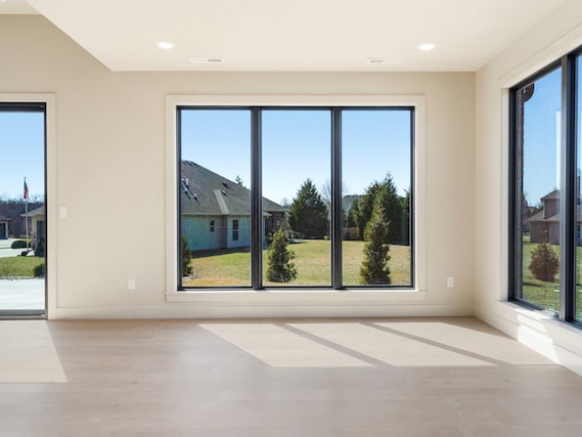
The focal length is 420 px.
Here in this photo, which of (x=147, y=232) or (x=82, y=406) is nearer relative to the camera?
(x=82, y=406)

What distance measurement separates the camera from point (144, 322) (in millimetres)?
4519

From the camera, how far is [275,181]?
482cm

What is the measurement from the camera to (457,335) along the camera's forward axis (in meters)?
3.95

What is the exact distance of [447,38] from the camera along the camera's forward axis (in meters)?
3.68

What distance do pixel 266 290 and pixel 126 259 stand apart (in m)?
1.57

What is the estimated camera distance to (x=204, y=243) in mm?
4838

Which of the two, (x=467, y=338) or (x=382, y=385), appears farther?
(x=467, y=338)

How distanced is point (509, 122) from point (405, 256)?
1.77m

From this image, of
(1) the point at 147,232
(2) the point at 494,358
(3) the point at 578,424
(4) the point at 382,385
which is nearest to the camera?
(3) the point at 578,424

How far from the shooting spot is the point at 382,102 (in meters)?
4.64

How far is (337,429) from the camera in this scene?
2.25 meters

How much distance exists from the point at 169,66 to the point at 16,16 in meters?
1.75

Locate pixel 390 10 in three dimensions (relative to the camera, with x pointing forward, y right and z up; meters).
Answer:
(3.17, 0.76, 1.58)

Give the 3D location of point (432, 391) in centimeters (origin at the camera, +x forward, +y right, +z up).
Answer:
(271, 92, -113)

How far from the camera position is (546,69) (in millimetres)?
3468

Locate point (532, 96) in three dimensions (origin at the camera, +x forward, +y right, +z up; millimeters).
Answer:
(3747, 2196, 1108)

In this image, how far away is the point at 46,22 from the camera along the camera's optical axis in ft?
15.0

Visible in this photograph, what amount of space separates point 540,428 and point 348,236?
282 centimetres

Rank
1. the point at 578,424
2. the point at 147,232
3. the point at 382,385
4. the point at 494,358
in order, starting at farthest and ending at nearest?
the point at 147,232, the point at 494,358, the point at 382,385, the point at 578,424

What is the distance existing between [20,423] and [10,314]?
2858 mm

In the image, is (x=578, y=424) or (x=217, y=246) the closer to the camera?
(x=578, y=424)

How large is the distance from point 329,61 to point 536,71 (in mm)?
1905
